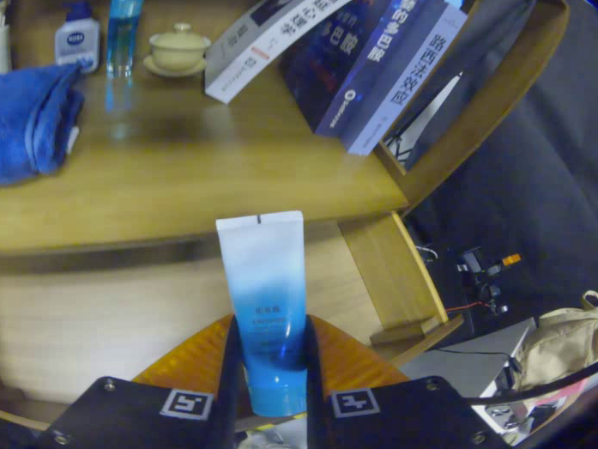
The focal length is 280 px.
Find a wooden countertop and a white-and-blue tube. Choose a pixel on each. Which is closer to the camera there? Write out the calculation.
Wooden countertop: pixel (166, 187), depth ≈ 21.7 cm
White-and-blue tube: pixel (264, 299), depth ≈ 11.9 cm
Comparison: 11.9 < 21.7
Closer: white-and-blue tube
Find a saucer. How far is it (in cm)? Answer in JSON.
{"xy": [167, 73], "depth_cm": 29.6}
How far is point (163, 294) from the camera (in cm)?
27.5
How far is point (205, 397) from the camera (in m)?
0.065
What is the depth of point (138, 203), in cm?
20.0
